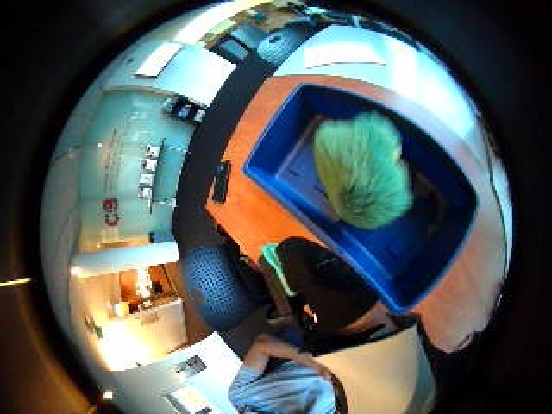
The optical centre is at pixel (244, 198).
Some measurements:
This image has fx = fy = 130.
> pixel column 294, row 145 further than 900 mm from cam
no
